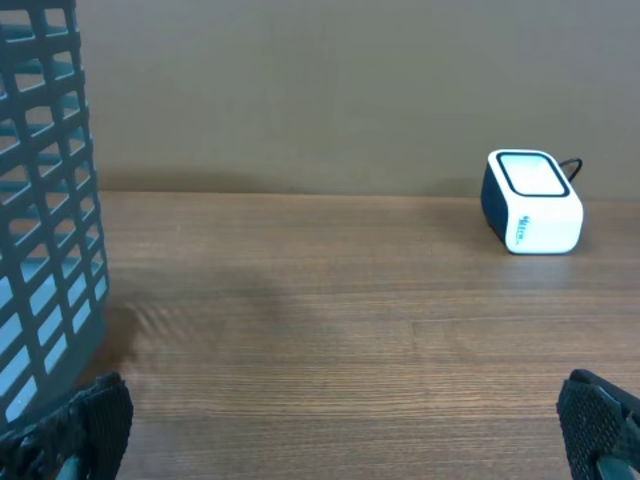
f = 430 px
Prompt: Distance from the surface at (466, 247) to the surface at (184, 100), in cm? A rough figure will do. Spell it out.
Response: forty centimetres

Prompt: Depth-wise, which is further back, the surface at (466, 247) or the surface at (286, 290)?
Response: the surface at (466, 247)

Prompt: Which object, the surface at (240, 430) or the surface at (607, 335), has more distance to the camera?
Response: the surface at (607, 335)

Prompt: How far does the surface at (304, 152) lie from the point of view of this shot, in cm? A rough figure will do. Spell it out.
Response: sixty-one centimetres

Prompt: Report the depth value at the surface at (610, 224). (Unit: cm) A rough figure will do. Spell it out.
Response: fifty-six centimetres

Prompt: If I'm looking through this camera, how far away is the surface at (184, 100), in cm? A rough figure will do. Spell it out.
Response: fifty-eight centimetres

